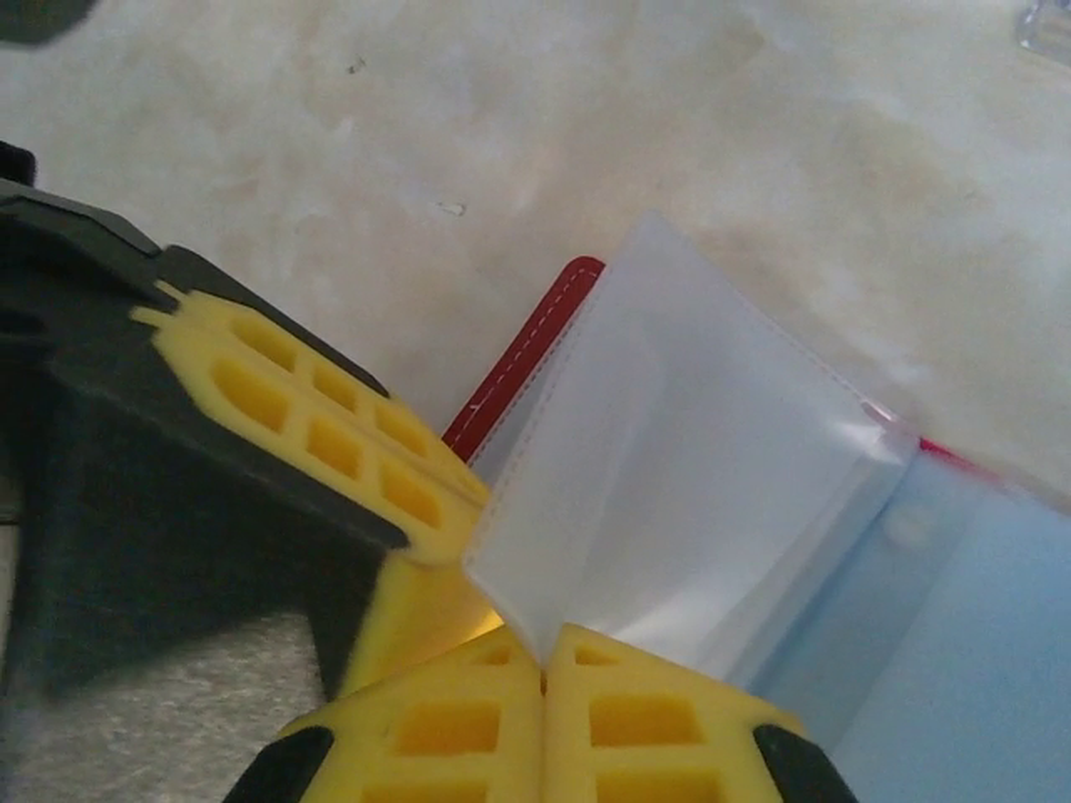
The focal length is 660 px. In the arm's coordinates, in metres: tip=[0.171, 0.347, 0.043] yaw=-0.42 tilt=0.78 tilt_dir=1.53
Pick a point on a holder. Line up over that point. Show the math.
Holder: pixel (519, 343)
Where the gripper would land: (597, 639)
Gap right in the image ≈ -0.016 m
Gap up in the image ≈ 0.060 m
Image right, in the arm's axes = (cos(yaw), sin(yaw)) = (cos(-0.42), sin(-0.42)) = (0.913, -0.408)
Image up, in the arm's axes = (-sin(yaw), cos(yaw)) = (0.408, 0.913)
Move = gap right · image right + gap up · image up = -0.016 · (0.913, -0.408) + 0.060 · (0.408, 0.913) = (0.010, 0.061) m
New position = tip + move = (0.171, 0.347) + (0.010, 0.061) = (0.181, 0.408) m
Distance to move = √(0.010² + 0.061²) = 0.062 m
Lined up before the move (within 0.02 m)? 0.062 ≥ 0.02, so no
